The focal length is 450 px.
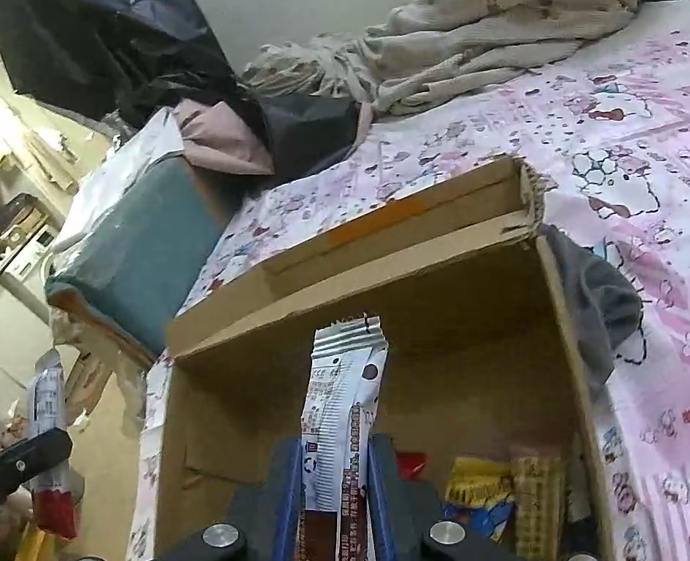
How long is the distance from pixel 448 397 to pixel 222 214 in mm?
812

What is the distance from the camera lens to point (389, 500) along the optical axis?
8.4cm

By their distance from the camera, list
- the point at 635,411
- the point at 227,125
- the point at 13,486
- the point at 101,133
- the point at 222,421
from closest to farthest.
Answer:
the point at 13,486
the point at 635,411
the point at 222,421
the point at 227,125
the point at 101,133

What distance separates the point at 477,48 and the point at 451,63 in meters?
0.066

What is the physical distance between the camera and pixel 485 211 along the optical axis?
39.3 centimetres

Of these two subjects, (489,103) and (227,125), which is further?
(227,125)

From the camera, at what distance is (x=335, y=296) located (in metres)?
0.271

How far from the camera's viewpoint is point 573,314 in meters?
0.292

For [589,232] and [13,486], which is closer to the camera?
[13,486]

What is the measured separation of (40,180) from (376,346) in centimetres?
334.3

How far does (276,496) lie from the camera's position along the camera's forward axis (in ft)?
0.278

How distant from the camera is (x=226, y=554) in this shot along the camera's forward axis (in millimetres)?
66

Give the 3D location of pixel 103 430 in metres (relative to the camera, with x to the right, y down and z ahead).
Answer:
(-1.076, 0.641, 1.706)

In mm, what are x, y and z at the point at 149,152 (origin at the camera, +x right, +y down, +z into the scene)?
(-438, -302, 926)

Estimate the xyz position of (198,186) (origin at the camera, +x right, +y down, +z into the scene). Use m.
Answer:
(-0.317, -0.212, 0.937)

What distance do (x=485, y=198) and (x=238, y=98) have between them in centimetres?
90.1

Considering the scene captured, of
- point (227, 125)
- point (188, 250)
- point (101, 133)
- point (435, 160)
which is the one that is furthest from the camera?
point (101, 133)

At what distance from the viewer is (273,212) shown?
33.48 inches

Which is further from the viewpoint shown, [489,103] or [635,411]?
[489,103]

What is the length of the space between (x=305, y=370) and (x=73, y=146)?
3.466 m

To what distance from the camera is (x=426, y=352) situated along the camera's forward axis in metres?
0.322

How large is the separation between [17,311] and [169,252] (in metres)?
2.263

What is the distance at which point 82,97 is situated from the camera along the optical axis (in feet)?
3.777
